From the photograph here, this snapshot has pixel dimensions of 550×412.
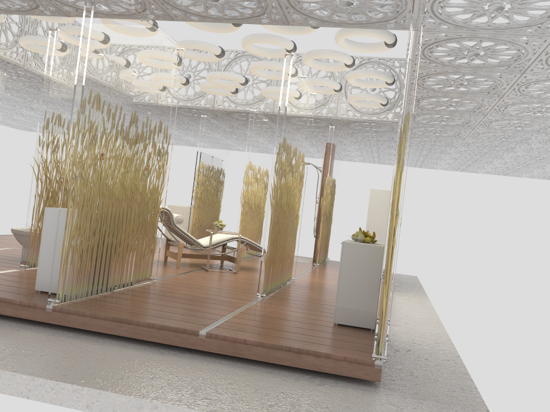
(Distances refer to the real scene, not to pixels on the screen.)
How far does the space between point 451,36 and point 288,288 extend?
336 cm

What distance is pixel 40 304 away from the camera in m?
4.12

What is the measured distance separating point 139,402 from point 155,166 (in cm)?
308

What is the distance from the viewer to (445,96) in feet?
24.5

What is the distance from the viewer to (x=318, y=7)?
15.7 ft

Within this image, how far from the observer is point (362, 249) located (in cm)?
460

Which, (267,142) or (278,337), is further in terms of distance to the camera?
(267,142)

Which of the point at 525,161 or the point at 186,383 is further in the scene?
the point at 525,161

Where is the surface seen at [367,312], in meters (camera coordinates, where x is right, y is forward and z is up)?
(0.79, 4.57, -0.91)

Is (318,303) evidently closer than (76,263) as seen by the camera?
No

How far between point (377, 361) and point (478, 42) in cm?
338

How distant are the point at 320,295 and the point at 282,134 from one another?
1.97 metres

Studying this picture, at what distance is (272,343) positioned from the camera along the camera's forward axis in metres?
3.75

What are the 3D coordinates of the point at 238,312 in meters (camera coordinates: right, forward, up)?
(-0.32, 4.76, -0.94)

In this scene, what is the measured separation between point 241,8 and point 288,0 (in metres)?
0.89

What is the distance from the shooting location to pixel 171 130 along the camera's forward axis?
581 cm

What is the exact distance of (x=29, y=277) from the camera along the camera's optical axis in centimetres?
523

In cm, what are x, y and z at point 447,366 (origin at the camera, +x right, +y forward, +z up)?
(139, 432, -130)

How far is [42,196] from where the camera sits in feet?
18.9

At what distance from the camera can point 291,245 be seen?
6755 mm

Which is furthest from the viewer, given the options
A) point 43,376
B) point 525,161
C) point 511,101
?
point 525,161

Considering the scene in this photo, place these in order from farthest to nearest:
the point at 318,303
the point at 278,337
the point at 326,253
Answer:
1. the point at 326,253
2. the point at 318,303
3. the point at 278,337

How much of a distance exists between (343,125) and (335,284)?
14.1 ft
